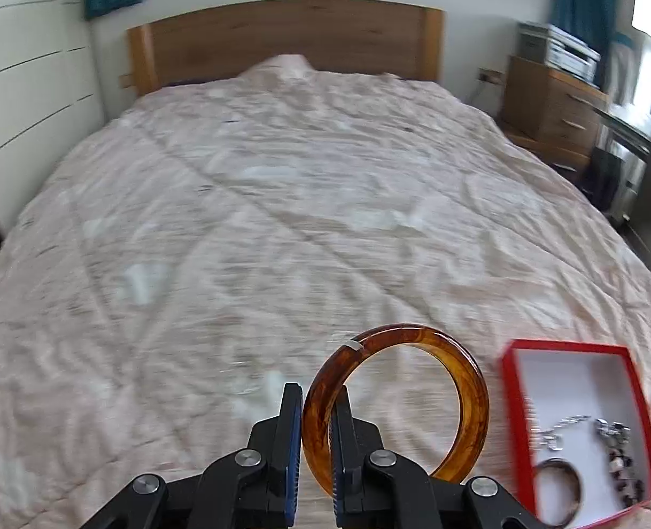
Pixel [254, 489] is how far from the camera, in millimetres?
Roughly 65 millimeters
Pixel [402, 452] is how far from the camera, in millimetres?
Roughly 242 millimeters
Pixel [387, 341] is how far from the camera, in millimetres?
Roughly 112 millimeters
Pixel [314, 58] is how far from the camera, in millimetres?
Roughly 1395 millimeters
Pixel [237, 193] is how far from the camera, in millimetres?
Roughly 570 millimeters
